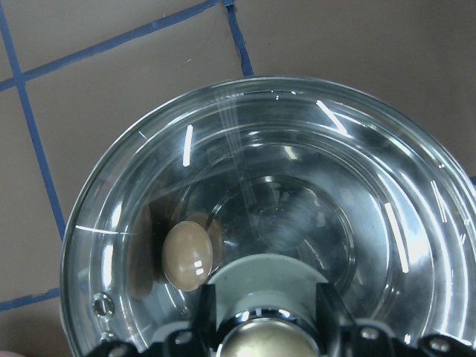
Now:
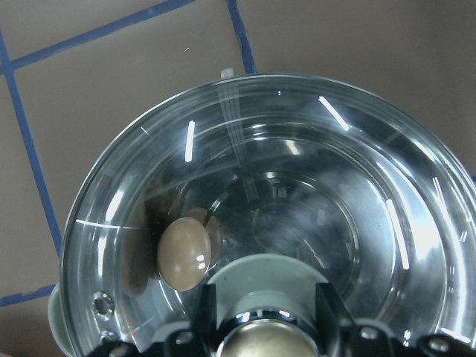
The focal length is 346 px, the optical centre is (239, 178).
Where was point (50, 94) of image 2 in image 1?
[60, 104]
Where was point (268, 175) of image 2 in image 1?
[267, 179]
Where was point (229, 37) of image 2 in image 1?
[229, 48]
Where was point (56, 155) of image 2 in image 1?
[65, 162]
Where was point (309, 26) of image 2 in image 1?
[306, 37]
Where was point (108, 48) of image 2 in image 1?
[115, 60]
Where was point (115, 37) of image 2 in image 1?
[121, 50]
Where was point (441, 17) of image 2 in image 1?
[432, 27]
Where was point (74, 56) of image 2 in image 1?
[82, 68]
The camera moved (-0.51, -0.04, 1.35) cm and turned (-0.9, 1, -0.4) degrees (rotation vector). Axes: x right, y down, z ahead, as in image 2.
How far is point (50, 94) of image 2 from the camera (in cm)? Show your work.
Match in image 1: (60, 104)
Lens distortion: small
Without the rotation = (60, 104) rotated by (0.9, -1, 0.4) degrees = (52, 96)
Parallax in x = 52 − 50 = 2 px, too small to triangulate
Estimated depth ≈ 35.5 cm
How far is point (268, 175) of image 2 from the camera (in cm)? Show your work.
Match in image 1: (267, 179)
Lens distortion: small
Without the rotation = (267, 179) rotated by (0.9, -1, 0.4) degrees = (261, 174)
Parallax in x = 261 − 268 = -7 px, too small to triangulate
Estimated depth ≈ 28.0 cm
